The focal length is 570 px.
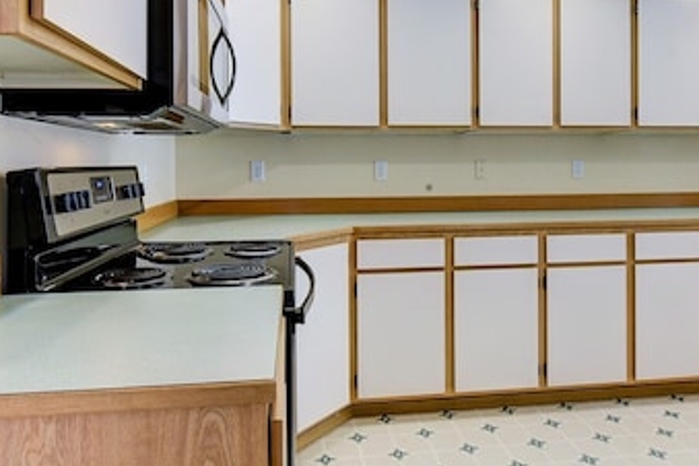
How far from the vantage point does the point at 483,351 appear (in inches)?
106

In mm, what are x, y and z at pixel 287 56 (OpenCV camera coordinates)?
(-296, -850, 2656)

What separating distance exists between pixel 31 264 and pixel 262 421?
0.81 m

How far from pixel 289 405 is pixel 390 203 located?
1.61m

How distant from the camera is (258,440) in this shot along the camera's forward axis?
791 mm

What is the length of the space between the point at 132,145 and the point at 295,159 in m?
0.95

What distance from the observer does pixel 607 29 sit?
2861mm

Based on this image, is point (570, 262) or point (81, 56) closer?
point (81, 56)

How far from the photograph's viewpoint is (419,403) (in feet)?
8.79

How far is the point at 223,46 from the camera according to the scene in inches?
69.8

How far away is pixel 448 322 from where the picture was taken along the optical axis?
2651 mm

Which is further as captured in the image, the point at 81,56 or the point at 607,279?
the point at 607,279

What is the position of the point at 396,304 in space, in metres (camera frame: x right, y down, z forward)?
(0.21, 0.31, 2.60)

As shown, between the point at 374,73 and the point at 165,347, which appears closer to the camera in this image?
the point at 165,347

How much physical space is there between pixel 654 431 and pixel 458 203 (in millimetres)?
1358

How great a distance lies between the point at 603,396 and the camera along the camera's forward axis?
280 cm

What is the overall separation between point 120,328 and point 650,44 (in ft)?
9.67

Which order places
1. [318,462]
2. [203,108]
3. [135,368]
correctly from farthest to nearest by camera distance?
[318,462]
[203,108]
[135,368]

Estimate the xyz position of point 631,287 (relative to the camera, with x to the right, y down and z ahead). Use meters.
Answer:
(1.34, 0.25, 2.74)

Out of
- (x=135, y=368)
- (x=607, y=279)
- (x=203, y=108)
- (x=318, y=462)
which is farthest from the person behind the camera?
(x=607, y=279)

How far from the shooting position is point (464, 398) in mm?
2705

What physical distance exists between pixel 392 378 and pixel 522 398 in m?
0.63

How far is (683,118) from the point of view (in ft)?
9.67
